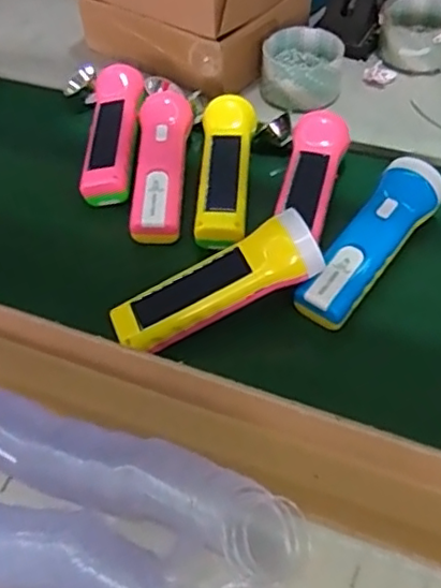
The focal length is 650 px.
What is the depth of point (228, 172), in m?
0.573
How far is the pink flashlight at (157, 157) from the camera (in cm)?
60.3
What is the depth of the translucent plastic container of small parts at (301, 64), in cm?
68.1
